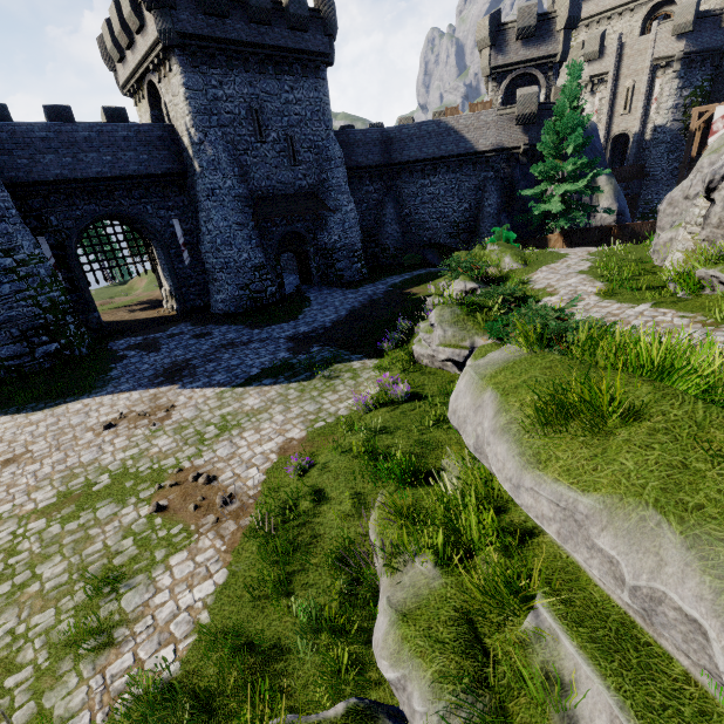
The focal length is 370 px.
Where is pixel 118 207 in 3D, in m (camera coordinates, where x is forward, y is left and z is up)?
(21.93, 14.35, 9.07)

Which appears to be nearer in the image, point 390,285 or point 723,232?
point 723,232

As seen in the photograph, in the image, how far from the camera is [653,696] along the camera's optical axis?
285 centimetres

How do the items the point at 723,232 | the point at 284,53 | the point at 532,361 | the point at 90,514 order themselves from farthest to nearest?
the point at 284,53 → the point at 723,232 → the point at 90,514 → the point at 532,361

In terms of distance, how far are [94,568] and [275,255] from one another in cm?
2177

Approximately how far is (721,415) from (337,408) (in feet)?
29.5

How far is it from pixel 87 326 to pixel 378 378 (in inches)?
797

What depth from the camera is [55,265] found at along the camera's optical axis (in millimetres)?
19970

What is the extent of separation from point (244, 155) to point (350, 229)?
342 inches

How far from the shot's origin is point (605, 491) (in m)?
3.06

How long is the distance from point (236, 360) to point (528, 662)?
14174 mm

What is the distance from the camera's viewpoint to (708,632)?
219 cm

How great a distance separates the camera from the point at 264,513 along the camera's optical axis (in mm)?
7674

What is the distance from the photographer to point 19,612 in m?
6.28

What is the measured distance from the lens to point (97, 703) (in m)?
5.00

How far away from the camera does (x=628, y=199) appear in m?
34.6

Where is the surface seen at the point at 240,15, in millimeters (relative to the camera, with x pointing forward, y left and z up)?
(20353, 6609, 18809)

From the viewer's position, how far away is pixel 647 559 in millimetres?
2630

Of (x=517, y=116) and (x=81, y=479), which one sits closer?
(x=81, y=479)

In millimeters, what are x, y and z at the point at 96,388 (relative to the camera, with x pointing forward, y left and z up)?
(15095, 10802, -1076)

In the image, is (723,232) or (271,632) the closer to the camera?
(271,632)

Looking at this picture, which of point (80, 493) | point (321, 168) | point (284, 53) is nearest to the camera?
point (80, 493)

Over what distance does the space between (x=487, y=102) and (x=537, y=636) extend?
3667 centimetres
